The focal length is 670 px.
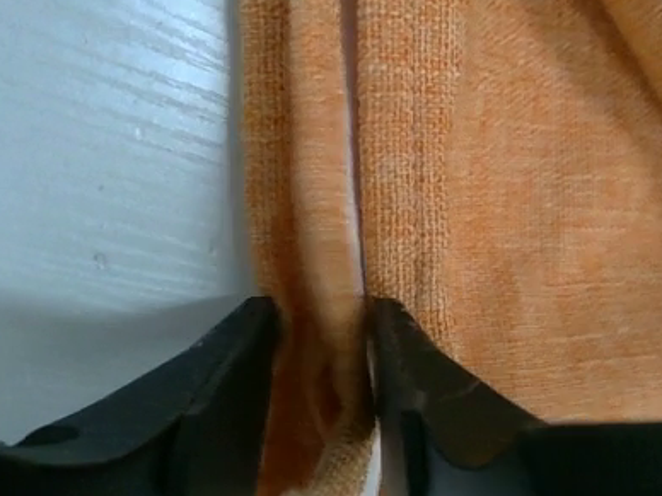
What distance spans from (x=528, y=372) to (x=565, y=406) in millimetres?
16

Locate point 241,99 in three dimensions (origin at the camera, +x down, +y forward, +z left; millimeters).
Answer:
(-31, 142, 19)

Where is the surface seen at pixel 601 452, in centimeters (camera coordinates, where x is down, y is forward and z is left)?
(1.0, 3.3, -1.4)

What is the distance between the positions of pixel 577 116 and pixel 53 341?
0.132 m

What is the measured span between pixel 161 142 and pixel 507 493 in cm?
11.2

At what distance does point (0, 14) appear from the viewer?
0.395ft

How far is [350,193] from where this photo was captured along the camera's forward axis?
13.6 centimetres

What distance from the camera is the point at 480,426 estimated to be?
77 millimetres

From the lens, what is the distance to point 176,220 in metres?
0.140

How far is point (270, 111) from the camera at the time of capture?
5.37 inches

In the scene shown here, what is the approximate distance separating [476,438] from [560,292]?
0.106 meters

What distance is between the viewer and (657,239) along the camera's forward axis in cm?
17.8

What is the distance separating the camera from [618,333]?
6.91 inches

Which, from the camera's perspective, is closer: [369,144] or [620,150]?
[369,144]

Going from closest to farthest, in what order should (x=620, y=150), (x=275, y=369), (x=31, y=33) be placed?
(x=31, y=33) → (x=275, y=369) → (x=620, y=150)

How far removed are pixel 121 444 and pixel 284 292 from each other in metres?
0.073

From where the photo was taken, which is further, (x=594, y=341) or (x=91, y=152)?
(x=594, y=341)

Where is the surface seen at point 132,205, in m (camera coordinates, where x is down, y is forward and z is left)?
(-0.009, 0.136, 0.040)

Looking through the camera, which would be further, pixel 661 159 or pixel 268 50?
pixel 661 159

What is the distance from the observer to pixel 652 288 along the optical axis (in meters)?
0.180

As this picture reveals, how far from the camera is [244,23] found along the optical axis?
0.135m

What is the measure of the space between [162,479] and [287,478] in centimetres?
8.4

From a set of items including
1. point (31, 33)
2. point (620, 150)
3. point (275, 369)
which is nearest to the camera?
point (31, 33)
